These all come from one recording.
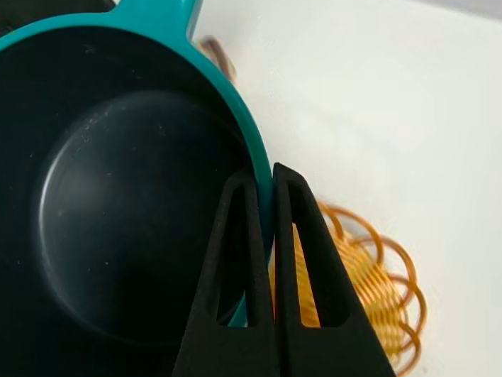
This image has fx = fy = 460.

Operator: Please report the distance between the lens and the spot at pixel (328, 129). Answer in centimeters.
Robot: approximately 36.8 cm
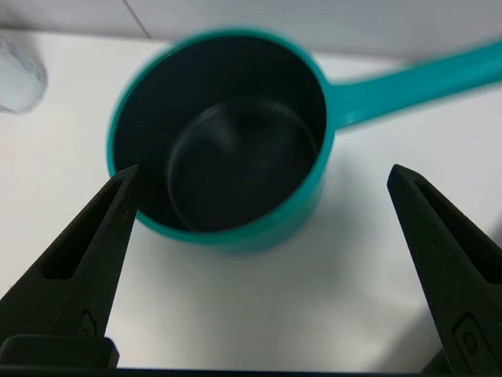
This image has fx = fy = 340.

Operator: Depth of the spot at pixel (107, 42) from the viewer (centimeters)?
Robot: approximately 29.1 cm
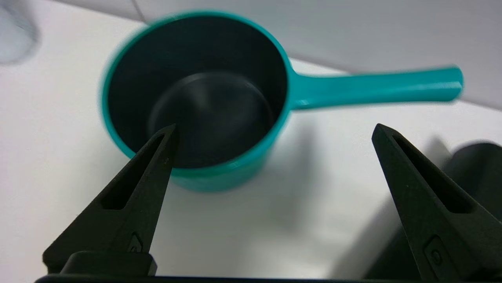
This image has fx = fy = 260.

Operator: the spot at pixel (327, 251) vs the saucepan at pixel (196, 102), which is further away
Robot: the saucepan at pixel (196, 102)
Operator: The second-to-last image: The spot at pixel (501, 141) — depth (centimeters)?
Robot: approximately 19.9 cm
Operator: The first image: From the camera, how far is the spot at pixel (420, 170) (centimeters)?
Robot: approximately 35.7 cm
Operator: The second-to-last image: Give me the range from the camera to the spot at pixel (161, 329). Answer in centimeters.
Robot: approximately 20.3 cm
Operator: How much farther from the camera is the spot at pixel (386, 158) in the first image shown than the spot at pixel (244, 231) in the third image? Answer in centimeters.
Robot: 17.5 cm
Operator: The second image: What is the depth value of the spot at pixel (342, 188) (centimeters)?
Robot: approximately 20.9 cm
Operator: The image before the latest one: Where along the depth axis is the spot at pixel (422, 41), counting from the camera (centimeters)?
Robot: approximately 21.2 cm
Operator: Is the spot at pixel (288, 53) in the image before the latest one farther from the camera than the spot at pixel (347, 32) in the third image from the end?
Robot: nope
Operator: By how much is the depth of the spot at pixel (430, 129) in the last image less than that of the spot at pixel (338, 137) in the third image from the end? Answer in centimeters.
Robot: 14.9 cm
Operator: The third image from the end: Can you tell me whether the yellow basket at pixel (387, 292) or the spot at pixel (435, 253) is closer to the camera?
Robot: the yellow basket at pixel (387, 292)
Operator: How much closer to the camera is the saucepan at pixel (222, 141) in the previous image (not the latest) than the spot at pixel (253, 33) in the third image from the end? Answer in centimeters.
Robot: 16.6 cm
